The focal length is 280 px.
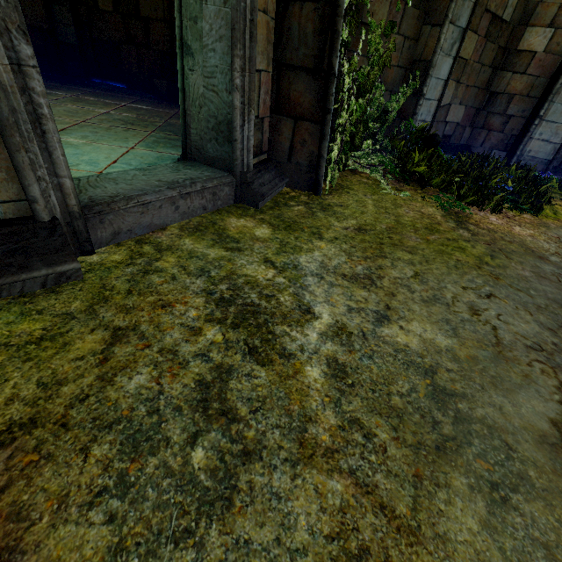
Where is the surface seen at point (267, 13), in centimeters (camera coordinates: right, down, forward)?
(-14, -269, 283)

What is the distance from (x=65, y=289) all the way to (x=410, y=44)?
711 centimetres

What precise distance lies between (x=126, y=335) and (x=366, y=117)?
555 centimetres

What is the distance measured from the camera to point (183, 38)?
265cm

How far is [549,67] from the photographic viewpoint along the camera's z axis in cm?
693

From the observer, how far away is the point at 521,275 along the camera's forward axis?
2.71 m

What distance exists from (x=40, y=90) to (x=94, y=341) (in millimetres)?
1416

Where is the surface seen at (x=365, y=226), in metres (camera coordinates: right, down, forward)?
(0.98, -0.64, 3.25)

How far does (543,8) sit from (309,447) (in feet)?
35.3

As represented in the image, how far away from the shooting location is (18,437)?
1094mm

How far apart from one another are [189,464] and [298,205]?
117 inches

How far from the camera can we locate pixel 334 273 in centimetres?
245

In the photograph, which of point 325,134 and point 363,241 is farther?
point 325,134

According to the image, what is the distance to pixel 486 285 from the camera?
8.01 feet

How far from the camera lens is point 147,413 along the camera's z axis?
1261 mm

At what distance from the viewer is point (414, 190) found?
4375mm

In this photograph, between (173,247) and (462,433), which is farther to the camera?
(173,247)

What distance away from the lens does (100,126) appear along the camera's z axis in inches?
188

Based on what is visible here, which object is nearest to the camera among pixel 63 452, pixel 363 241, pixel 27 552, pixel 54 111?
pixel 27 552

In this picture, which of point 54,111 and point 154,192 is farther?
point 54,111

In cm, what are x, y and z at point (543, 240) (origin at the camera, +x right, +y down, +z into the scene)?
(333, -52, 357)

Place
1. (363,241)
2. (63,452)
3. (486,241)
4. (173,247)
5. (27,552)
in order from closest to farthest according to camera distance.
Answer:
1. (27,552)
2. (63,452)
3. (173,247)
4. (363,241)
5. (486,241)

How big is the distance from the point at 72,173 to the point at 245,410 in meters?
3.32
